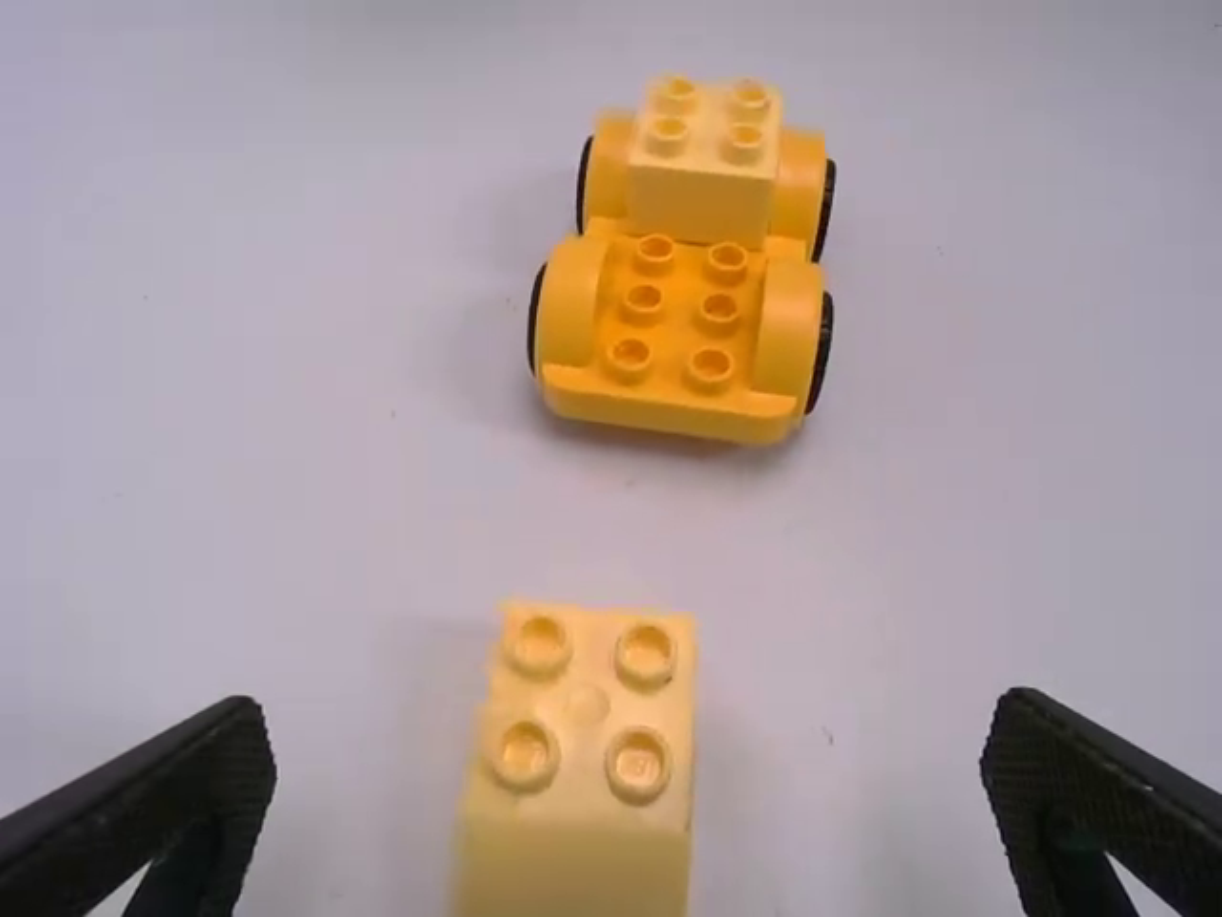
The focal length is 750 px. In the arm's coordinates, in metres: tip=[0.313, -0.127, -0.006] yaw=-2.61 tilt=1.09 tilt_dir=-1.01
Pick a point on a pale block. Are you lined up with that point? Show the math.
Pale block: pixel (585, 765)
Going straight down, the gripper lands at: (634, 752)
Error right in the image ≈ -0.007 m
Error up in the image ≈ 0.000 m
Image right, in the arm's axes = (cos(yaw), sin(yaw)) = (cos(-2.61), sin(-2.61)) = (-0.862, -0.507)
Image up, in the arm's axes = (-sin(yaw), cos(yaw)) = (0.507, -0.862)
Move = error right × image right + error up × image up = -0.007 × (-0.862, -0.507) + 0.000 × (0.507, -0.862) = (0.006, 0.004) m
Target = tip + move = (0.313, -0.127) + (0.006, 0.004) = (0.319, -0.123) m
Length of the move = √(0.006² + 0.004²) = 0.007 m
Lined up (within 0.02 m)? 0.007 < 0.02, so yes
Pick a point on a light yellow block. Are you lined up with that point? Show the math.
Light yellow block: pixel (707, 163)
Going straight down, the gripper lands at: (634, 752)
Error right in the image ≈ 0.017 m
Error up in the image ≈ 0.116 m
Image right, in the arm's axes = (cos(yaw), sin(yaw)) = (cos(-2.61), sin(-2.61)) = (-0.862, -0.507)
Image up, in the arm's axes = (-sin(yaw), cos(yaw)) = (0.507, -0.862)
Move = error right × image right + error up × image up = 0.017 × (-0.862, -0.507) + 0.116 × (0.507, -0.862) = (0.044, -0.109) m
Target = tip + move = (0.313, -0.127) + (0.044, -0.109) = (0.357, -0.236) m
Length of the move = √(0.044² + (-0.109)²) = 0.118 m
Lined up (within 0.02 m)? 0.118 ≥ 0.02, so no
